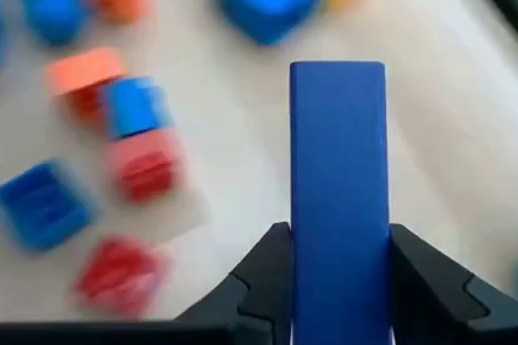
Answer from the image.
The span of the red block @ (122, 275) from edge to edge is 3.3 centimetres.
